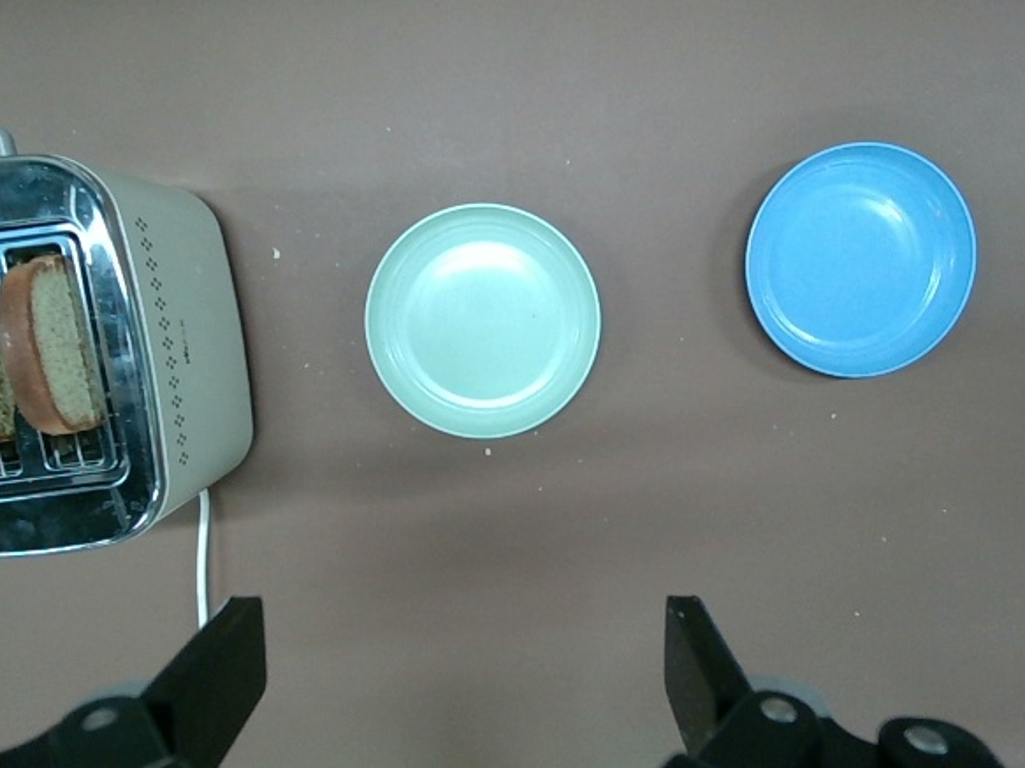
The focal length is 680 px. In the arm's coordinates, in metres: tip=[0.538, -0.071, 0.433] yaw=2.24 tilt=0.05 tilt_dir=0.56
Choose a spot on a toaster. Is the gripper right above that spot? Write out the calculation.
Toaster: pixel (181, 347)
Spot straight below the gripper: (501, 357)
Offset right in the image ≈ -0.218 m
Offset up in the image ≈ 0.028 m
Image right, in the arm's axes = (cos(yaw), sin(yaw)) = (cos(2.24), sin(2.24)) = (-0.620, 0.784)
Image up, in the arm's axes = (-sin(yaw), cos(yaw)) = (-0.784, -0.620)
Move = offset right × image right + offset up × image up = -0.218 × (-0.620, 0.784) + 0.028 × (-0.784, -0.620) = (0.113, -0.188) m
Target = tip + move = (0.538, -0.071) + (0.113, -0.188) = (0.651, -0.259) m
Distance to move = √(0.113² + (-0.188)²) = 0.219 m
Lined up (within 0.02 m)? 0.219 ≥ 0.02, so no
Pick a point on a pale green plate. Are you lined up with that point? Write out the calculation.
Pale green plate: pixel (482, 320)
Spot straight below the gripper: (501, 357)
Offset right in the image ≈ -0.015 m
Offset up in the image ≈ 0.032 m
Image right, in the arm's axes = (cos(yaw), sin(yaw)) = (cos(2.24), sin(2.24)) = (-0.620, 0.784)
Image up, in the arm's axes = (-sin(yaw), cos(yaw)) = (-0.784, -0.620)
Move = offset right × image right + offset up × image up = -0.015 × (-0.620, 0.784) + 0.032 × (-0.784, -0.620) = (-0.016, -0.032) m
Target = tip + move = (0.538, -0.071) + (-0.016, -0.032) = (0.522, -0.103) m
Distance to move = √((-0.016)² + (-0.032)²) = 0.036 m
Lined up (within 0.02 m)? 0.036 ≥ 0.02, so no
